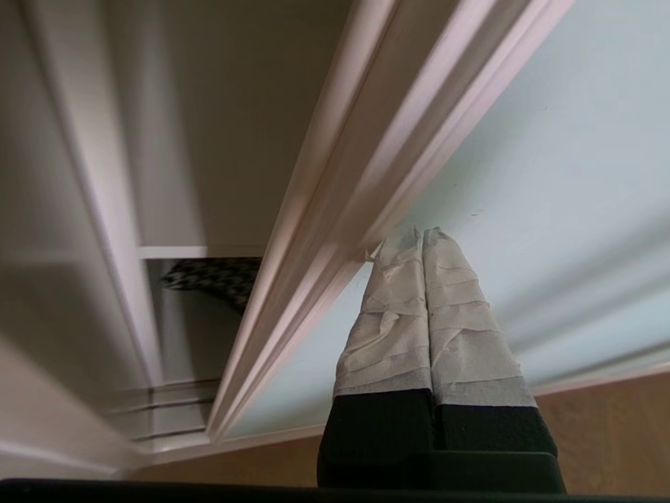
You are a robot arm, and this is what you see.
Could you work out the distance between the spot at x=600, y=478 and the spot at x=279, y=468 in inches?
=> Roughly 27.8 in in a straight line.
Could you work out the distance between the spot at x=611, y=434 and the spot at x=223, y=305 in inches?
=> Roughly 36.4 in in a straight line.
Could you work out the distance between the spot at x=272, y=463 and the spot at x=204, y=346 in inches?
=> Roughly 9.5 in in a straight line.
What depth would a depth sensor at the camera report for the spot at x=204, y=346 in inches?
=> 30.8 in from the camera.
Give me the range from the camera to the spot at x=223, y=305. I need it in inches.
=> Its depth is about 33.1 in.
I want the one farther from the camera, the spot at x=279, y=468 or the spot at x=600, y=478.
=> The spot at x=600, y=478 is more distant.
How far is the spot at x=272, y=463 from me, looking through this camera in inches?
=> I'd estimate 31.8 in.
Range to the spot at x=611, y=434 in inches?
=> 39.7 in, roughly.
